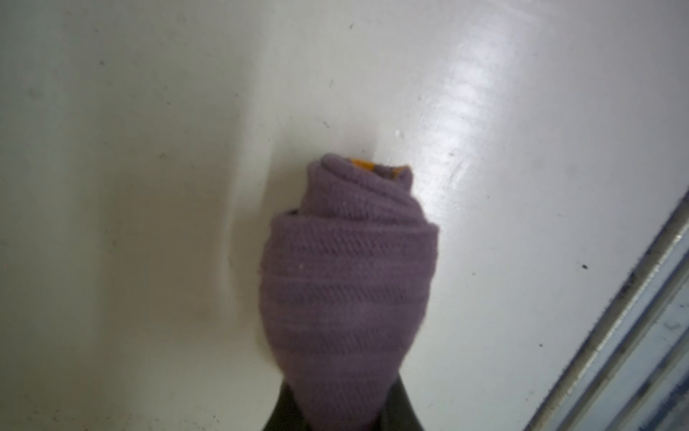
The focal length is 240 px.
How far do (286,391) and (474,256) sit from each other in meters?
0.10

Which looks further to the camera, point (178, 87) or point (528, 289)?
point (528, 289)

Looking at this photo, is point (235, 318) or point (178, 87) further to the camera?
point (235, 318)

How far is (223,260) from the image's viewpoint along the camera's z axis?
0.11 meters

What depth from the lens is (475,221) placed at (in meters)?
0.11

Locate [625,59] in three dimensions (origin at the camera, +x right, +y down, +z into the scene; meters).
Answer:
(0.108, -0.056, 0.092)

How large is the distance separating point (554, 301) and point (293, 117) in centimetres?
15.3

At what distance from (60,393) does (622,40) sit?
0.30 m

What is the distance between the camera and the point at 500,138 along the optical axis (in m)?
0.10

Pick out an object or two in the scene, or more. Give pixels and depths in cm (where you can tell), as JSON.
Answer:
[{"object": "white table", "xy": [149, 187], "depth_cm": 10.1}, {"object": "purple sock", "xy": [346, 291]}]

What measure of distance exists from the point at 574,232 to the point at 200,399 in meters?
0.21

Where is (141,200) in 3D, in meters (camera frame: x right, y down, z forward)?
(-0.087, -0.006, 0.103)

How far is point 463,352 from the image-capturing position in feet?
0.43

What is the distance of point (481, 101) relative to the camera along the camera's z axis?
9.5cm

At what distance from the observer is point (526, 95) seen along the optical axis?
9.5 cm

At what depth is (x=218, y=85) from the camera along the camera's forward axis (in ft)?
0.30

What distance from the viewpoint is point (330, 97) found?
9.3 centimetres
